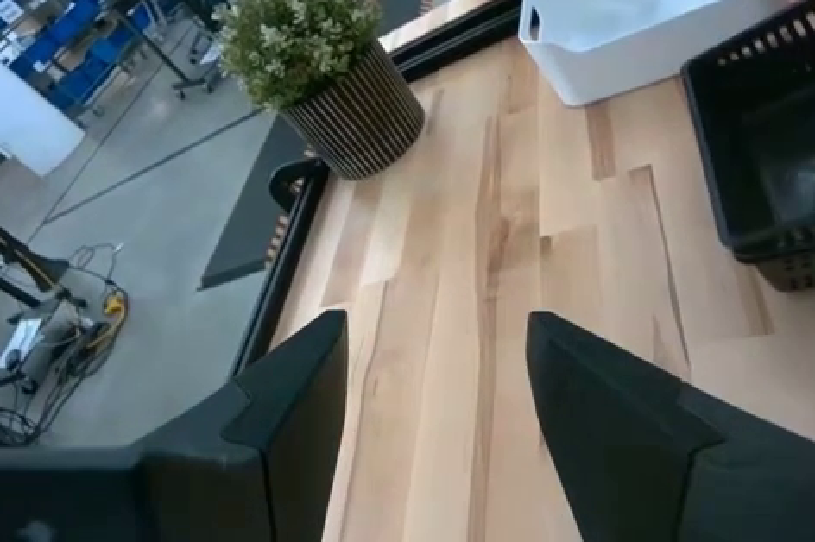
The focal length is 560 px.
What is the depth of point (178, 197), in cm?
351.8
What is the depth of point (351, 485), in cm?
40.8
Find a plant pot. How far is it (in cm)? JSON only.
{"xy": [358, 121], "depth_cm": 59.6}
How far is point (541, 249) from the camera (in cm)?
43.8
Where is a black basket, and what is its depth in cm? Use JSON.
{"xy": [810, 99], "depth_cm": 36.5}
